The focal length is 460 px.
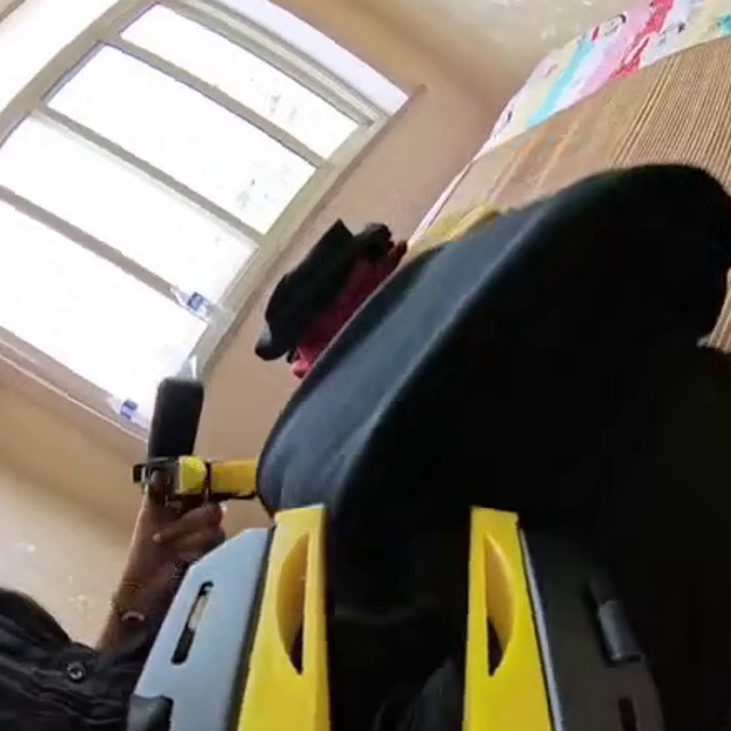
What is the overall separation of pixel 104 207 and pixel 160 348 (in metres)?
0.632

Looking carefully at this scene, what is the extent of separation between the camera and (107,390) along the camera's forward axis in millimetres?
1615

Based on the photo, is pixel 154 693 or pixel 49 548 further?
pixel 49 548

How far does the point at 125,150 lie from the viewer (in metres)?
1.748

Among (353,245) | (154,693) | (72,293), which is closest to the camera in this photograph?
(154,693)

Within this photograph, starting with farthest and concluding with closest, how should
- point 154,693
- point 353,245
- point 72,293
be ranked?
point 72,293 → point 353,245 → point 154,693

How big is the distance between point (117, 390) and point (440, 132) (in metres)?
1.631

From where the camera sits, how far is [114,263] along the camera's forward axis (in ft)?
5.542

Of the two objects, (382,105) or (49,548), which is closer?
(49,548)

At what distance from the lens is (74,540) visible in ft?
3.640

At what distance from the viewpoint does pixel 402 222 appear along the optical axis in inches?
72.11

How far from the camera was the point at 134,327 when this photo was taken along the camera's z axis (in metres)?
1.684

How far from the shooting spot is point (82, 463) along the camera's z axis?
1411 mm

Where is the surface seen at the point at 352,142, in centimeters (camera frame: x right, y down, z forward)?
(-6.3, -98.6, 201.5)

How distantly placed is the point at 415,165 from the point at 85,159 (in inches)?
51.44

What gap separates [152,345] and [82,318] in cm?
29.5

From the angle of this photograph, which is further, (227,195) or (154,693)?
(227,195)

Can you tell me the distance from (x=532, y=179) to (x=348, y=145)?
133.9 centimetres

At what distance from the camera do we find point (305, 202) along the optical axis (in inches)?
73.89

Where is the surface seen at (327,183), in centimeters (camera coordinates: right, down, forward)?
(-14.9, -72.0, 183.9)

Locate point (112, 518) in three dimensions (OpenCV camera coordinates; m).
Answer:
(-0.880, 0.466, 1.415)

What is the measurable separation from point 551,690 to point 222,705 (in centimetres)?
5.4

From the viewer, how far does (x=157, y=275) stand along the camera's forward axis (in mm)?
1733
